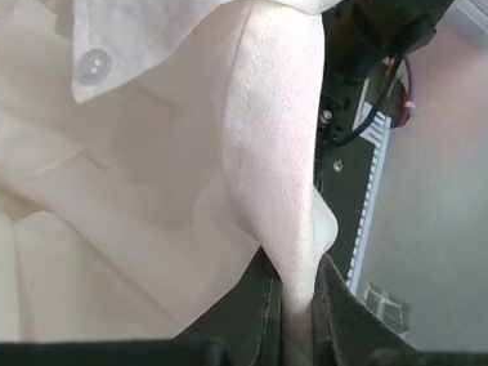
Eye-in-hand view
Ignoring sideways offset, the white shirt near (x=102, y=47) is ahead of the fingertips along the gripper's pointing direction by 2.3 inches.
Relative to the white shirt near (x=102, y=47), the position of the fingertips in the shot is lower.
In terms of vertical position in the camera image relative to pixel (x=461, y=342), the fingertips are further up.
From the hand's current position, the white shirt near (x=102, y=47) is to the left.
